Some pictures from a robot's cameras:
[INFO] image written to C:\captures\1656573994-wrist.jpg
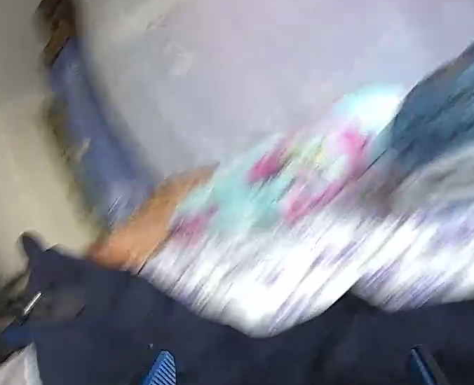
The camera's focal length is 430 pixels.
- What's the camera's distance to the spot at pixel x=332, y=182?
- 0.70 meters
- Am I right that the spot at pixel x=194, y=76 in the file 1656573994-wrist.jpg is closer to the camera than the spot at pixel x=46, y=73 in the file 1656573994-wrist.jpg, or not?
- Yep
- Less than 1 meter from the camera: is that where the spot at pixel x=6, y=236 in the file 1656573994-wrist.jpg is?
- Nope
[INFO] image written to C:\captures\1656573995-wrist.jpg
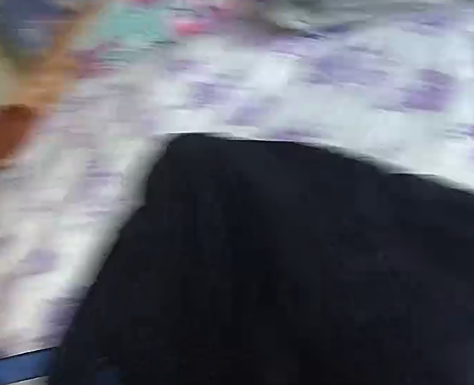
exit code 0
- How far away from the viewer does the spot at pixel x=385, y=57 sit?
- 0.32 meters
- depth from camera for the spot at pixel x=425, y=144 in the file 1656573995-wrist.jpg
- 0.23 meters
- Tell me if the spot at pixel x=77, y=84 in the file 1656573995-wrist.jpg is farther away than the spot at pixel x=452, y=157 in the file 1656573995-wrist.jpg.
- Yep
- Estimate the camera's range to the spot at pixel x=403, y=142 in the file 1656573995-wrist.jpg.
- 0.24 meters
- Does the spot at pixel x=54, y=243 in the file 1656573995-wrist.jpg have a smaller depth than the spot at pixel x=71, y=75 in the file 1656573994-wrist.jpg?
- Yep
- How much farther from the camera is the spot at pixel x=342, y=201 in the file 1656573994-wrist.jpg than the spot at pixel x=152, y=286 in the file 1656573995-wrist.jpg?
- 0.46 meters
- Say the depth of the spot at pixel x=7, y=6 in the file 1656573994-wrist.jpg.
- 1.99 meters
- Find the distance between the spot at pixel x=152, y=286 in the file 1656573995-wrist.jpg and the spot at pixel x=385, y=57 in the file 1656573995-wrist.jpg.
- 0.25 meters
